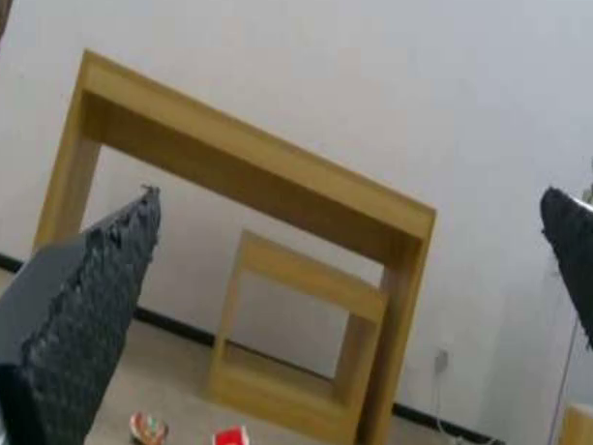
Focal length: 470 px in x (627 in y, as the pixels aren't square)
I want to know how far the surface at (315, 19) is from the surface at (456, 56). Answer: That's roughly 0.72 metres.
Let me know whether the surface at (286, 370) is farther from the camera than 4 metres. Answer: No.
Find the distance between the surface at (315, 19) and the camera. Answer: It's 2.17 metres away.
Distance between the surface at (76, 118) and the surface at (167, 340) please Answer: It's about 0.83 metres.
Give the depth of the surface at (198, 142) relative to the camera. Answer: Approximately 1.69 metres.
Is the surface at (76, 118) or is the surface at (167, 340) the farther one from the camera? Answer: The surface at (167, 340), I'd say.
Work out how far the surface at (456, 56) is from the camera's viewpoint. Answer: Its depth is about 2.27 metres.
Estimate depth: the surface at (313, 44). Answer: It's 2.18 metres away.
